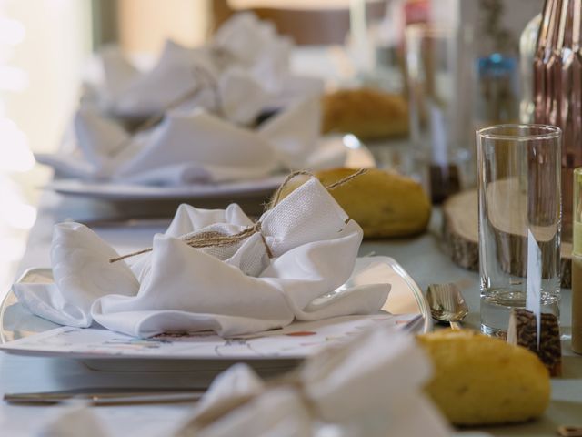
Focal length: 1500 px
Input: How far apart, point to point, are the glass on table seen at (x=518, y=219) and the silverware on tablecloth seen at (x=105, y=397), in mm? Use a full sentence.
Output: Taking depth into account, the glass on table seen at (x=518, y=219) and the silverware on tablecloth seen at (x=105, y=397) are 281 millimetres apart.
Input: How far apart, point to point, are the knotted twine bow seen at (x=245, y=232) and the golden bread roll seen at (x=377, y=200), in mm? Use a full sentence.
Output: Taking depth into account, the knotted twine bow seen at (x=245, y=232) and the golden bread roll seen at (x=377, y=200) are 268 millimetres apart.
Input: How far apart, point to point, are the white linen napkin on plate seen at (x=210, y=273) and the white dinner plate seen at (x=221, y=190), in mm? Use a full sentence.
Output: Taking depth into account, the white linen napkin on plate seen at (x=210, y=273) and the white dinner plate seen at (x=221, y=190) are 430 millimetres apart.
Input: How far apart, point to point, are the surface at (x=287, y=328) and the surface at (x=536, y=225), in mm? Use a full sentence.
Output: Taking depth into account, the surface at (x=287, y=328) and the surface at (x=536, y=225) are 166 millimetres apart.
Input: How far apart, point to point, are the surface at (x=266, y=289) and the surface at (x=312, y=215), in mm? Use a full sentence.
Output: Taking depth into account, the surface at (x=266, y=289) and the surface at (x=312, y=215) are 74 millimetres apart.
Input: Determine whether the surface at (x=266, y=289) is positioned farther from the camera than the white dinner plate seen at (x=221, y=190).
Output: Nope
